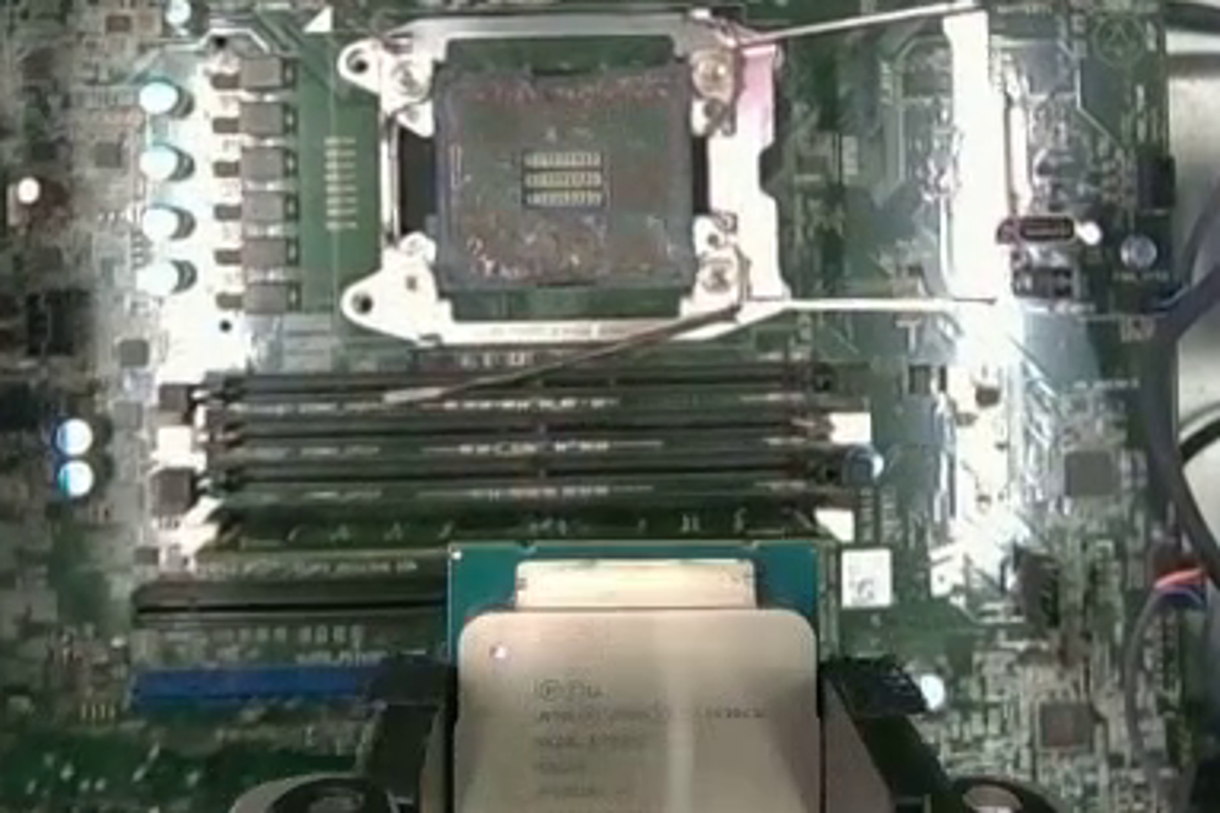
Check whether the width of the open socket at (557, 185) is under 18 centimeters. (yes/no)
yes
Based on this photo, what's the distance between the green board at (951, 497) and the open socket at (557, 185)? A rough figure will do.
~12 centimeters
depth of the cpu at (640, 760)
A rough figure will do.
~14 centimeters
